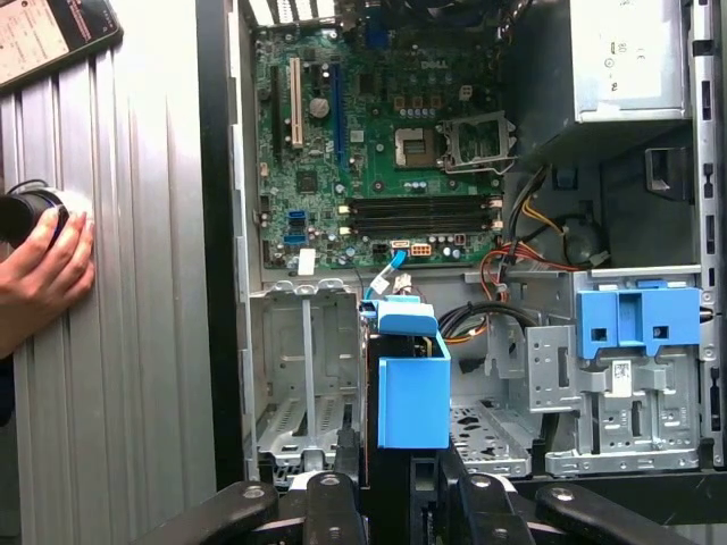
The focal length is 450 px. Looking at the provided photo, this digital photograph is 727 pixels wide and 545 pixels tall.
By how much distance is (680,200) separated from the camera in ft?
1.03

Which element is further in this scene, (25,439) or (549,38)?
(25,439)

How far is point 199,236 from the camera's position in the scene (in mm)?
469

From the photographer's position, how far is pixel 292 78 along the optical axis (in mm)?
435

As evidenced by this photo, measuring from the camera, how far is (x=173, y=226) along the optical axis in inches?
18.47

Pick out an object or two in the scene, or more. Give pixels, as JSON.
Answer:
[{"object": "drive cages", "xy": [303, 375]}]

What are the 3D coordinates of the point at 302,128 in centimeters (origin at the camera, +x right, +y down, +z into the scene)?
(-6.0, -14.9, 44.4)

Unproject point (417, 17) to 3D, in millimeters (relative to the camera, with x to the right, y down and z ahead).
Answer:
(47, -230, 393)

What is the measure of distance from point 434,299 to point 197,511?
1.270 ft

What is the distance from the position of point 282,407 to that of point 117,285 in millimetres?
219

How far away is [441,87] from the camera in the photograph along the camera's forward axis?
0.45 metres

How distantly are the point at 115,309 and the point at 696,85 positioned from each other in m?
0.54

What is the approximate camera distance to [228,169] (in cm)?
29.5

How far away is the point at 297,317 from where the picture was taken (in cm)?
46.6

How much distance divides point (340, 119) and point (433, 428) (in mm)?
382

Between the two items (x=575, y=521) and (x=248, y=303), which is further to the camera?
(x=248, y=303)

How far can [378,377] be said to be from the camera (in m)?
0.12
